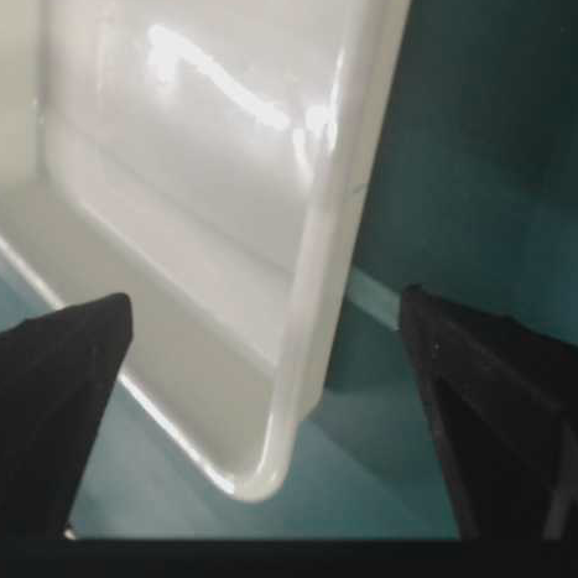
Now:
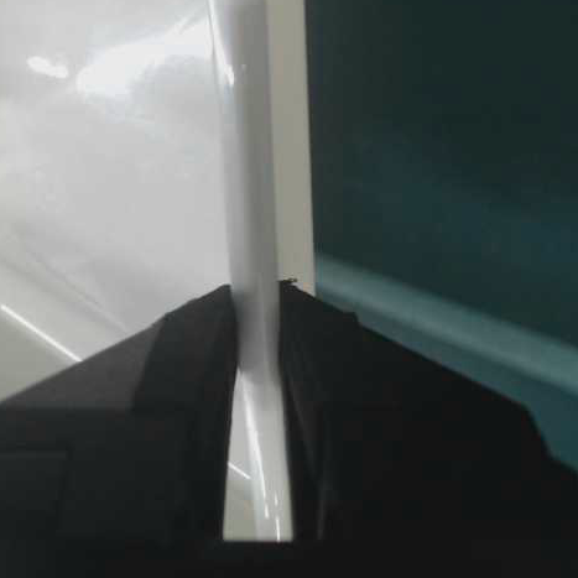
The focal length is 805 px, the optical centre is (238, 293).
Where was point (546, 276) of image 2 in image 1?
[434, 259]
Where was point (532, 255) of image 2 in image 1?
[427, 239]
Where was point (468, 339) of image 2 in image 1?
[365, 306]
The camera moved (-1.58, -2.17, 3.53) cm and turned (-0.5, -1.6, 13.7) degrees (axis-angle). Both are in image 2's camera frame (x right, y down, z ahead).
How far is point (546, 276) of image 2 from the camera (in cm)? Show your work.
In image 1: (434, 259)
Lens distortion: small
Corrected for the turn = (434, 259) rotated by (0.5, 1.6, -13.7) degrees = (443, 203)
Parallax in x = 443 - 546 = -103 px
Pixels from centre = 443 - 238 = 205 px
Depth = (focal length × move right - pixels from centre × move ahead) / parallax = (805 × (-1.58) - 205 × 3.53) / (-103) = (-1271.9 - 723.65) / (-103) = -1995.55 / (-103) = 19.4 cm
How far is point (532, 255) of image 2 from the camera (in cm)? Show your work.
In image 1: (427, 239)
Lens distortion: small
Corrected for the turn = (427, 239) rotated by (0.5, 1.6, -13.7) degrees = (432, 185)
Parallax in x = 432 - 532 = -100 px
Pixels from centre = 432 - 238 = 194 px
Depth = (focal length × move right - pixels from centre × move ahead) / parallax = (805 × (-1.58) - 194 × 3.53) / (-100) = (-1271.9 - 684.82) / (-100) = -1956.72 / (-100) = 19.6 cm
